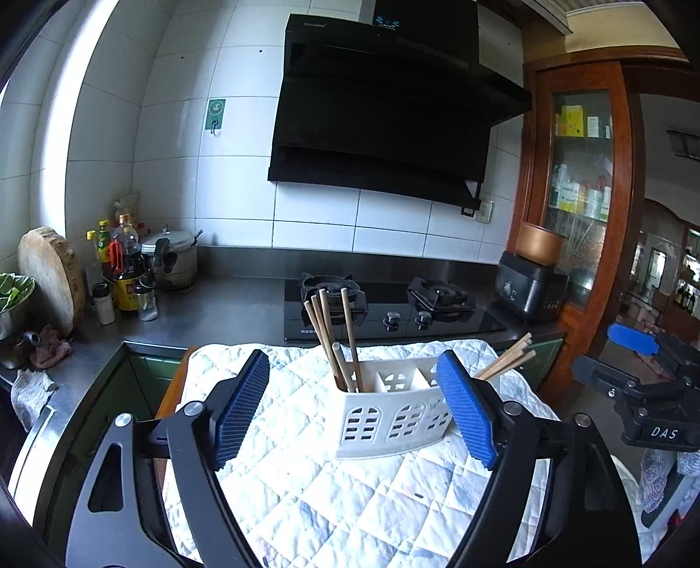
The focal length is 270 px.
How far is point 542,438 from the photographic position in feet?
0.20

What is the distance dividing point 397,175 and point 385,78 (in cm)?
38.5

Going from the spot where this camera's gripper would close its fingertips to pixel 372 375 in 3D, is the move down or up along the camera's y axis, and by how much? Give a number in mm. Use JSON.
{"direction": "down", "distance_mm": 91}

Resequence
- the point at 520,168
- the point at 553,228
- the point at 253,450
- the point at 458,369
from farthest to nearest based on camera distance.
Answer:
the point at 520,168 > the point at 553,228 > the point at 253,450 > the point at 458,369

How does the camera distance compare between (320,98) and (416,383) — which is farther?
(320,98)

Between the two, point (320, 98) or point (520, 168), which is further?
point (520, 168)

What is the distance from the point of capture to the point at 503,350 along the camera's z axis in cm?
78.2

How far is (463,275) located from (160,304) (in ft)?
4.15

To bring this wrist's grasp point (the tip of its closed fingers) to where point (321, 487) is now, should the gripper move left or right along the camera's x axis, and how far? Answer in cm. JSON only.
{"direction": "left", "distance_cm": 4.1}

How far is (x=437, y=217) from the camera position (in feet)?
3.72

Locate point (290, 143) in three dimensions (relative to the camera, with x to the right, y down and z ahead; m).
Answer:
(-0.216, -0.476, 0.822)

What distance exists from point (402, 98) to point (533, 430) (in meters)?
1.06

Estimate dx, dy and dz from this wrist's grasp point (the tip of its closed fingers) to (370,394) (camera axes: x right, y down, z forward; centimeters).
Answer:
(1.9, 8.9, 15.1)

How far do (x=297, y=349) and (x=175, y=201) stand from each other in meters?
0.80

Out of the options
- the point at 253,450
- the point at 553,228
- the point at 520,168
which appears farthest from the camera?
the point at 520,168

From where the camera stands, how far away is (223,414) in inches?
2.82

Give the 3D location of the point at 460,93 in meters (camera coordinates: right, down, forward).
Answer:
(0.389, -0.691, 0.749)

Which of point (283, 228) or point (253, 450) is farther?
point (283, 228)

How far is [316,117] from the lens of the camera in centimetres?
80.1

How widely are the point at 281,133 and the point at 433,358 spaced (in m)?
0.84

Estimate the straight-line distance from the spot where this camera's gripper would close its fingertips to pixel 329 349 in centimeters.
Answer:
17.6

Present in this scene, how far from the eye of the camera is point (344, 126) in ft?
2.74

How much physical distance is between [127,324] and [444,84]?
1254 mm

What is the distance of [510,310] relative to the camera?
97.7 cm

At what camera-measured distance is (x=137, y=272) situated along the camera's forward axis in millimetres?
580

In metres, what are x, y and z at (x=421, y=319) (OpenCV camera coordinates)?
(0.210, 0.112, 0.807)

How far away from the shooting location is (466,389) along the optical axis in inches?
3.46
